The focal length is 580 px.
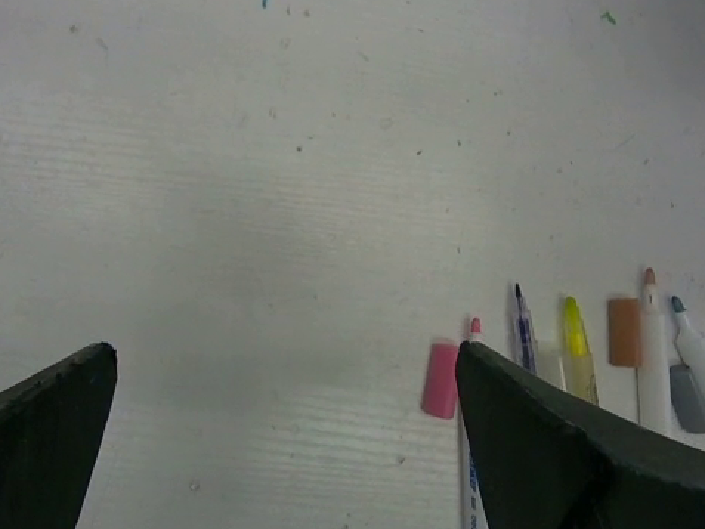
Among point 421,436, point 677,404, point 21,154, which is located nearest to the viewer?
point 21,154

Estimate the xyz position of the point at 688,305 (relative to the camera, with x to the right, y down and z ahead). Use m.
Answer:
(0.157, 0.019, 0.275)

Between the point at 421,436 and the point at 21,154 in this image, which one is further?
the point at 421,436

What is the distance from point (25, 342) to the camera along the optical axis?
0.217 meters

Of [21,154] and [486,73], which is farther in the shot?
[486,73]

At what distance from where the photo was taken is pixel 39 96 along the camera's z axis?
220 mm

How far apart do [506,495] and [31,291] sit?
0.622ft

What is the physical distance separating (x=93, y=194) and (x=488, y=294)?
170mm

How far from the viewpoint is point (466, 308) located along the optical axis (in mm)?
253

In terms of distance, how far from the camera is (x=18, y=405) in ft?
0.319

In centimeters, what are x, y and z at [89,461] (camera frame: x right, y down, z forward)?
(-5.9, 4.4, 12.6)

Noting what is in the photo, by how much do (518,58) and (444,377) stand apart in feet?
0.479

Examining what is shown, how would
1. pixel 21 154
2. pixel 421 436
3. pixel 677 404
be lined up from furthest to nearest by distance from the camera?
pixel 677 404 → pixel 421 436 → pixel 21 154

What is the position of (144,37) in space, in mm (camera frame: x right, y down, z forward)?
(-85, -92, 229)

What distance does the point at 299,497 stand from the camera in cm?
23.7

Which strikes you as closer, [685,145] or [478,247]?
[478,247]

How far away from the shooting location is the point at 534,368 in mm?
256

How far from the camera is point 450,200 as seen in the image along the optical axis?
0.253 m

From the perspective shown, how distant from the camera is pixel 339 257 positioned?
24.2cm

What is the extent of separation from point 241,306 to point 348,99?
0.098 metres

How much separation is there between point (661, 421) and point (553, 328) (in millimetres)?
67

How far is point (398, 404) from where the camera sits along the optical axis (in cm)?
24.6

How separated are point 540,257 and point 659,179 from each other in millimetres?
72
